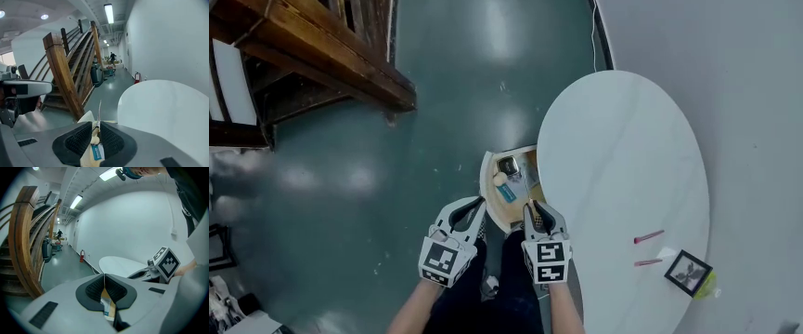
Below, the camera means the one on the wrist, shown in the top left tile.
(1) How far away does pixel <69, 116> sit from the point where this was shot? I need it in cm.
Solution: 104.5 cm
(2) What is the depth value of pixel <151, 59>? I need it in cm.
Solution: 102.0 cm
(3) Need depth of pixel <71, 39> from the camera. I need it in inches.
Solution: 112.3 in
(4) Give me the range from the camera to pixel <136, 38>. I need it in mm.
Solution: 1548 mm
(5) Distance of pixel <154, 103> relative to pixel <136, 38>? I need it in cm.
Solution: 203.0 cm
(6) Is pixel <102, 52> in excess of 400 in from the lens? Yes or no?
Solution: No
